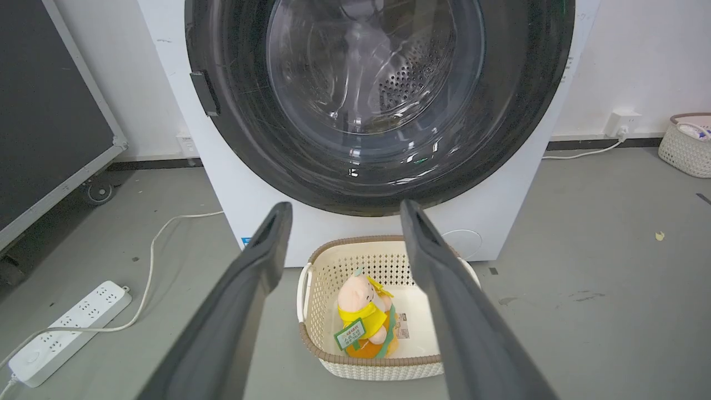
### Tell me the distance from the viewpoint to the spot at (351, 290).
Approximately 47.3 centimetres

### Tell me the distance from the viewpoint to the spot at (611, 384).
Approximately 46.1 centimetres

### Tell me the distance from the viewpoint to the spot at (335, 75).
Approximately 43.5 centimetres

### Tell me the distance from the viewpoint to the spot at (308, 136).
Approximately 46.5 centimetres

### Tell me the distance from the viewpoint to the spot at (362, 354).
Approximately 47.4 centimetres

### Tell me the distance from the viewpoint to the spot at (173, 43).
Approximately 36.4 centimetres

